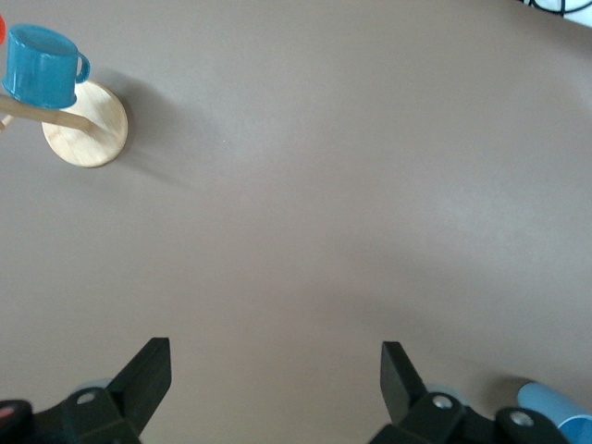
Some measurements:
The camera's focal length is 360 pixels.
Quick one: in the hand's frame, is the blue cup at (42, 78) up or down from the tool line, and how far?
21.0 cm up
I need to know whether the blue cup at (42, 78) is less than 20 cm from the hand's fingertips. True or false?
false
